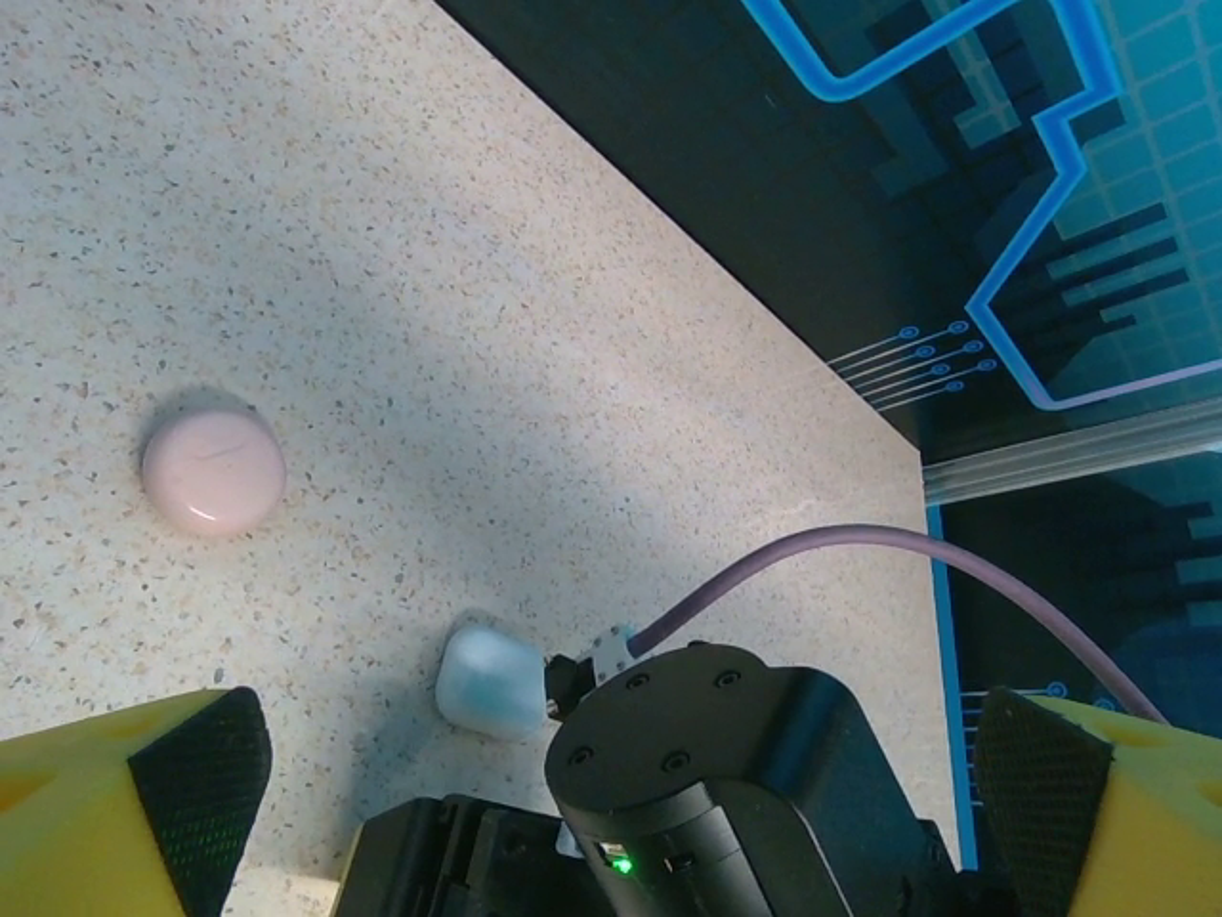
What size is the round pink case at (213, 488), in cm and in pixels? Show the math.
Real size ~ 4.7 cm
Endpoints: (213, 409), (213, 535)
Size in the image = 535 - 409 = 126 px
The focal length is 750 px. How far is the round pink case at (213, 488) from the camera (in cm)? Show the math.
Depth = focal length * real size / size in the image = 750 * 4.7 / 126 = 28.0 cm
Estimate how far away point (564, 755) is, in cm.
17.5
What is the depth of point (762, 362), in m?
0.651
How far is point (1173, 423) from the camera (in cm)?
76.1
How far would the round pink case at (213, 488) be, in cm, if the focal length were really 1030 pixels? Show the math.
Depth = focal length * real size / size in the image = 1030 * 4.7 / 126 = 38.4 cm
